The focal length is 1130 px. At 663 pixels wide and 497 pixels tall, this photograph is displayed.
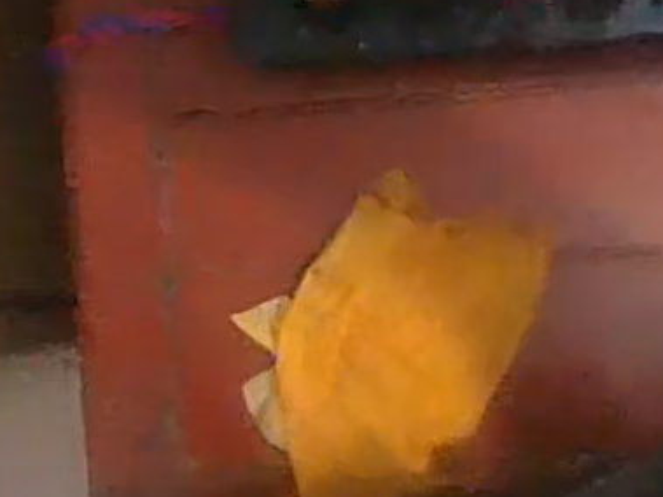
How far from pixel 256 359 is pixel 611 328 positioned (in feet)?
0.629

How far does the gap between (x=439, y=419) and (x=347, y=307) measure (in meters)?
0.074

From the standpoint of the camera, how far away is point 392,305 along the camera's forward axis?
0.570 m

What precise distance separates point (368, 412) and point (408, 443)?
26 mm

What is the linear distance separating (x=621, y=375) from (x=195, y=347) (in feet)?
0.752

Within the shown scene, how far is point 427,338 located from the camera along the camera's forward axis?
569 mm

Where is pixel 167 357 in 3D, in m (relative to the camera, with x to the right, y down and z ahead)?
(-0.083, 0.057, 0.579)

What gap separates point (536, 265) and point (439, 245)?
0.050 metres

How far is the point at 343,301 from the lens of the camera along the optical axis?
0.573 metres

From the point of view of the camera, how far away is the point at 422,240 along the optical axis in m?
0.569

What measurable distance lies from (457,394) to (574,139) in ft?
0.490

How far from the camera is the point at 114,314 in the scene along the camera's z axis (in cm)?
57.5

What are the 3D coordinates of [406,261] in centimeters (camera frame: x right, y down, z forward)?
(3.9, 0.7, 56.9)

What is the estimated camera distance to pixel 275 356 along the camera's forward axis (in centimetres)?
58.7

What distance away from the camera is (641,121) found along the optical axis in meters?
0.587

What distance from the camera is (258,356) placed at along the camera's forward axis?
0.588 meters

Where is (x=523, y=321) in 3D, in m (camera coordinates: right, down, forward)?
(0.099, 0.038, 0.574)

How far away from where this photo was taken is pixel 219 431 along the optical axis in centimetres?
57.9
